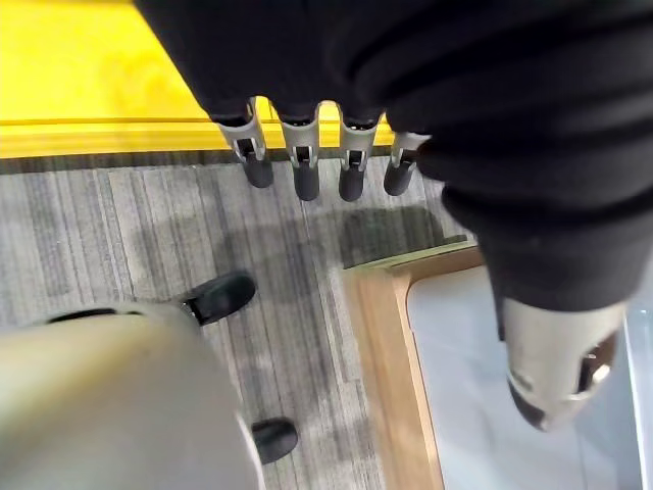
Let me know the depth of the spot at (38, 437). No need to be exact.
~10 cm
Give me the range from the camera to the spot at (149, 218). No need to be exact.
~53 cm
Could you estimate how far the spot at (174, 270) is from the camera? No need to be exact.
~54 cm
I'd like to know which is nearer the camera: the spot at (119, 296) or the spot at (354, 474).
the spot at (119, 296)
